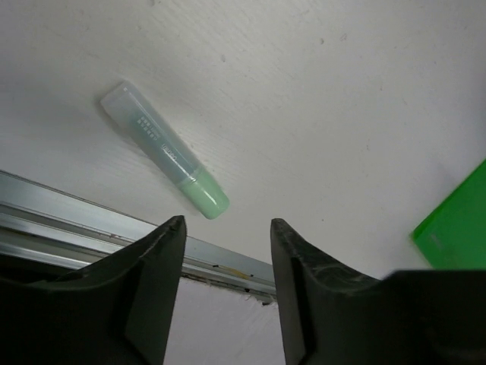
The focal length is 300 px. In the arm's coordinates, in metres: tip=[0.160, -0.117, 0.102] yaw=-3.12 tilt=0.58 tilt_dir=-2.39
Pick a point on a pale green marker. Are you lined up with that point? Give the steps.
Pale green marker: pixel (163, 160)
Where the gripper would land: (184, 162)
Error right in the image: about -0.013 m
Error up in the image: about 0.004 m
Image right, in the arm's axes = (cos(yaw), sin(yaw)) = (cos(-3.12), sin(-3.12)) = (-1.000, -0.022)
Image up, in the arm's axes = (-sin(yaw), cos(yaw)) = (0.022, -1.000)
Move = error right * image right + error up * image up = -0.013 * (-1.000, -0.022) + 0.004 * (0.022, -1.000) = (0.013, -0.004) m
New position = tip + move = (0.160, -0.117) + (0.013, -0.004) = (0.173, -0.121) m
Distance to move = sqrt(0.013^2 + (-0.004)^2) = 0.014 m
Lined up (within 0.02 m)? 0.014 < 0.02, so yes
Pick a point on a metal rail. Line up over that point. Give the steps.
Metal rail: pixel (91, 217)
Where the gripper would land: (184, 162)
Error right in the image: about -0.068 m
Error up in the image: about -0.040 m
Image right, in the arm's axes = (cos(yaw), sin(yaw)) = (cos(-3.12), sin(-3.12)) = (-1.000, -0.022)
Image up, in the arm's axes = (-sin(yaw), cos(yaw)) = (0.022, -1.000)
Move = error right * image right + error up * image up = -0.068 * (-1.000, -0.022) + (-0.040) * (0.022, -1.000) = (0.067, 0.041) m
New position = tip + move = (0.160, -0.117) + (0.067, 0.041) = (0.227, -0.076) m
Distance to move = sqrt(0.067^2 + 0.041^2) = 0.079 m
Lined up to begin with (within 0.02 m)? 0.079 >= 0.02, so no
